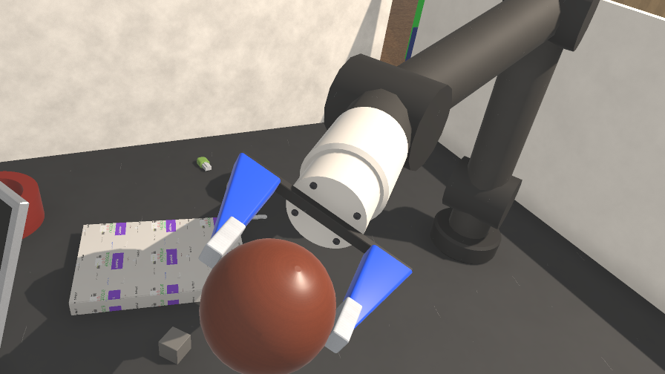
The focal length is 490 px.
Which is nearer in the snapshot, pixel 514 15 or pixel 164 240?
pixel 514 15

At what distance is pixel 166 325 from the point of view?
1.927ft

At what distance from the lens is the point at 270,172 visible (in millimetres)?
309

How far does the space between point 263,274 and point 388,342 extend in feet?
1.43

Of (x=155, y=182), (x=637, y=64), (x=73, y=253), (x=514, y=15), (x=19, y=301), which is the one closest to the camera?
(x=514, y=15)

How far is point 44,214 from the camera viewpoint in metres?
0.71

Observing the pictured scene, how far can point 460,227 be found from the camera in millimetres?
762

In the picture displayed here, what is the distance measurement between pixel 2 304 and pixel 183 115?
69.7 cm

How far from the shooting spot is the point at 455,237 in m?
0.76

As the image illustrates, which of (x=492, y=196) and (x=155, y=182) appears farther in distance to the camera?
(x=155, y=182)

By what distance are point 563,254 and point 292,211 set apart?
0.66 m

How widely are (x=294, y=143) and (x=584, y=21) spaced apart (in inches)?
23.43

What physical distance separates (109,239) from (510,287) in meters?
0.58

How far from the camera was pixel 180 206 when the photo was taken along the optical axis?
0.78 meters

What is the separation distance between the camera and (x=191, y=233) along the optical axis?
69.8 centimetres

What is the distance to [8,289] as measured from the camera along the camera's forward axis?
43.9 centimetres

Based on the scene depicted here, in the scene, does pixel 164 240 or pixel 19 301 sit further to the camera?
pixel 164 240

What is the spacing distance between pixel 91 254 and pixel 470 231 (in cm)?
54.3

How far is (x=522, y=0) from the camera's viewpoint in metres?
0.52

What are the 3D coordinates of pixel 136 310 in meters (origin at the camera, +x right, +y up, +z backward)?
(-0.241, -0.152, -0.599)

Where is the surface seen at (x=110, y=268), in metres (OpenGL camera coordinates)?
(-0.283, -0.105, -0.620)

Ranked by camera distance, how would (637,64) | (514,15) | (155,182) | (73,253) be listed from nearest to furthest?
(514,15) → (73,253) → (637,64) → (155,182)

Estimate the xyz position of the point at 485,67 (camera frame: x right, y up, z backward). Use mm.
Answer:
(152, 119, -481)
